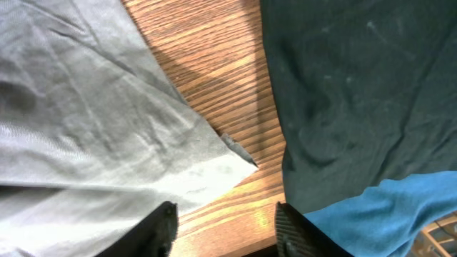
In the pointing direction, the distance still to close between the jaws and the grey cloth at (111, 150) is 59 mm.
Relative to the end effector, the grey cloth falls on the left.
